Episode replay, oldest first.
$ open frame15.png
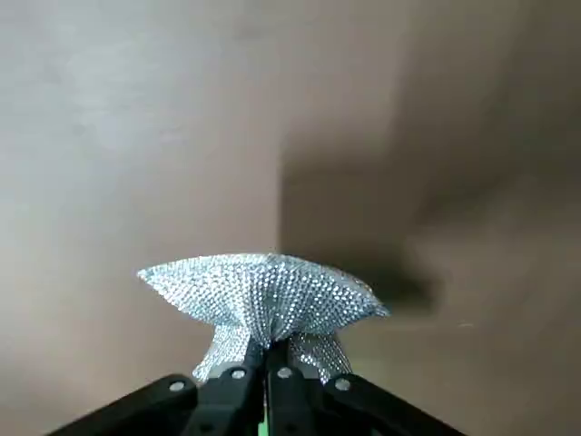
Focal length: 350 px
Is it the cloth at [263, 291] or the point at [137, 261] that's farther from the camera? The point at [137, 261].
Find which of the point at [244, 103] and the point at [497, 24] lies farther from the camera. The point at [244, 103].
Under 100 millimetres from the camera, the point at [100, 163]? No.
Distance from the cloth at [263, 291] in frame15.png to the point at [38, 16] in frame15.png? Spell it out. One hundred thirty millimetres.
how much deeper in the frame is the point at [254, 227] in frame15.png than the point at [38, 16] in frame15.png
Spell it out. Fifty-three millimetres.
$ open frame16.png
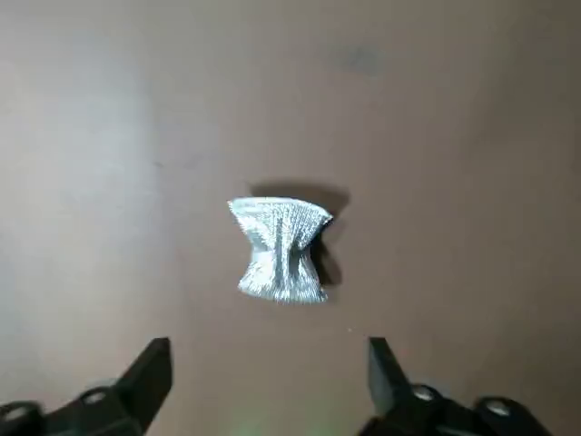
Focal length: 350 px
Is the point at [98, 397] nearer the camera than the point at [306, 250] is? Yes.
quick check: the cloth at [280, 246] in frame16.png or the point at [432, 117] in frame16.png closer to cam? The point at [432, 117] in frame16.png.
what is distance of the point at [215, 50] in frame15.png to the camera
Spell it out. One hundred twenty-six millimetres.
